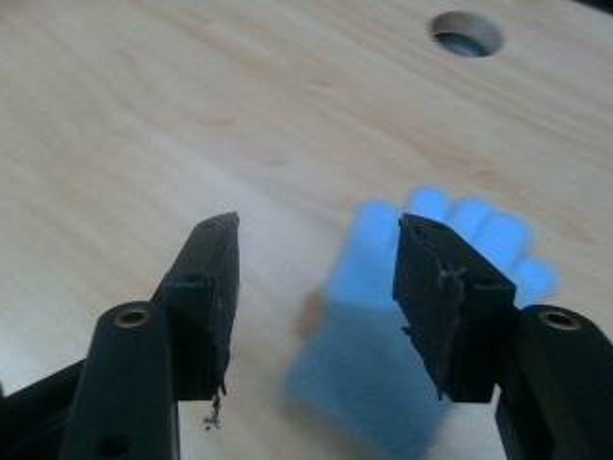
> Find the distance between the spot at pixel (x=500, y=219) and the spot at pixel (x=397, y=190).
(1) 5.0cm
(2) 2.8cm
1
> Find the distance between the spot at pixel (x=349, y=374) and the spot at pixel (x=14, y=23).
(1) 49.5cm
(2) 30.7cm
2
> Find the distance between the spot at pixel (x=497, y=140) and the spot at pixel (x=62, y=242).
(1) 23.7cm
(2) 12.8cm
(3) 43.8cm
1
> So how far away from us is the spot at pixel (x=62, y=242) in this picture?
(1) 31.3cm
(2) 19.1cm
2
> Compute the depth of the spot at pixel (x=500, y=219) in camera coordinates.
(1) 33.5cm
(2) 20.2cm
2
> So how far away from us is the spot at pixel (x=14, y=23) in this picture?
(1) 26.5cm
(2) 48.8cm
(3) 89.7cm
1
